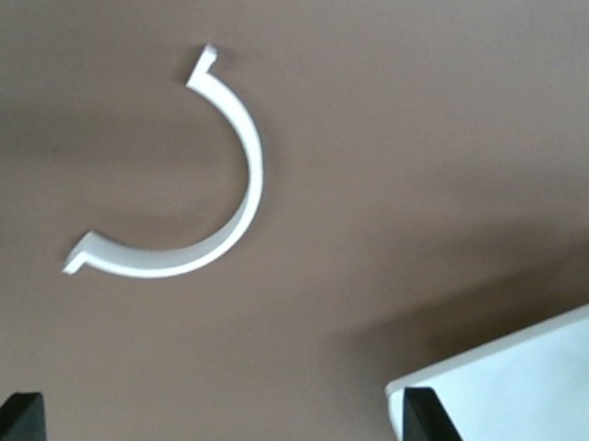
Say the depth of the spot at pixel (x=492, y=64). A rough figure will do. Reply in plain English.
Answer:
From the lens, the spot at pixel (x=492, y=64) is about 41 centimeters away.
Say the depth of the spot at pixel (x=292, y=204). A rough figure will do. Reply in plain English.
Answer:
From the lens, the spot at pixel (x=292, y=204) is about 45 centimeters away.
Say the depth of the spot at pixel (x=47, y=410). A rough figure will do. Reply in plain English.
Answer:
From the lens, the spot at pixel (x=47, y=410) is about 52 centimeters away.
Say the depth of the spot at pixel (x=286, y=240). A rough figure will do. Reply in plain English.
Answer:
From the lens, the spot at pixel (x=286, y=240) is about 46 centimeters away.
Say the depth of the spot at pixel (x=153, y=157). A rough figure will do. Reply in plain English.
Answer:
From the lens, the spot at pixel (x=153, y=157) is about 42 centimeters away.
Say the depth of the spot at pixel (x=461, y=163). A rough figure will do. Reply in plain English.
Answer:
From the lens, the spot at pixel (x=461, y=163) is about 45 centimeters away.
